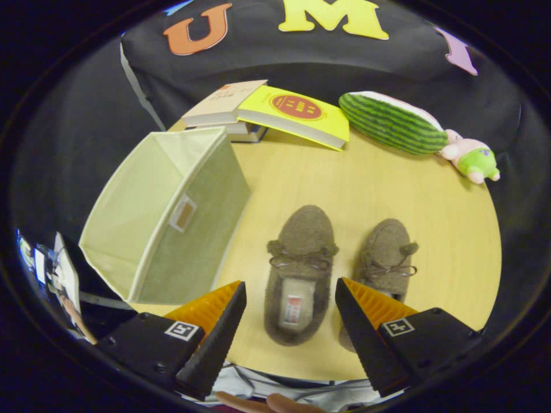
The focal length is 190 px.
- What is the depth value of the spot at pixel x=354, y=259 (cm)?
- Around 27.7 cm.
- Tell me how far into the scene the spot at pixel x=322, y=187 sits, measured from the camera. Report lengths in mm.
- 370 mm.
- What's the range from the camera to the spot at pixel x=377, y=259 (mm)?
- Somewhere near 212 mm.
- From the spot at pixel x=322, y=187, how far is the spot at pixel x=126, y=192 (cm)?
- roughly 39.3 cm
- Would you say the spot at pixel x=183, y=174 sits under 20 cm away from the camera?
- no
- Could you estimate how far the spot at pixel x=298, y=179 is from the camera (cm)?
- About 38.7 cm from the camera.
